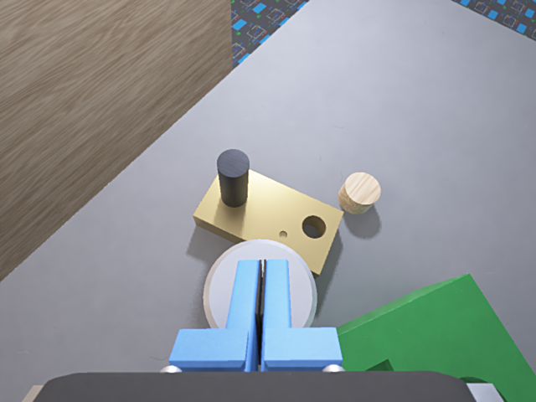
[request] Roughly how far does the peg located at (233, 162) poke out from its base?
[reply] 0.063 metres
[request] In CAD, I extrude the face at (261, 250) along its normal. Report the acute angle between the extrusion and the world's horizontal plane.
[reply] 90°
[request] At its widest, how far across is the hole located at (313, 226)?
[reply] 0.024 metres
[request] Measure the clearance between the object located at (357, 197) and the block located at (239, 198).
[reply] 0.018 metres
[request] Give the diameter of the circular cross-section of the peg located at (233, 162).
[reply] 0.027 metres
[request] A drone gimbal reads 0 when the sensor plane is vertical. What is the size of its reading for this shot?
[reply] 65°
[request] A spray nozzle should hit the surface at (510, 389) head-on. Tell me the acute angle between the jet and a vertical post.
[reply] 0°
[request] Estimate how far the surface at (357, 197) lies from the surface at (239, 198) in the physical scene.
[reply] 0.125 metres
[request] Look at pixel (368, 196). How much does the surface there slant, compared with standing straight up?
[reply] 90°
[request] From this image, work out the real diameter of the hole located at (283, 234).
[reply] 0.008 metres
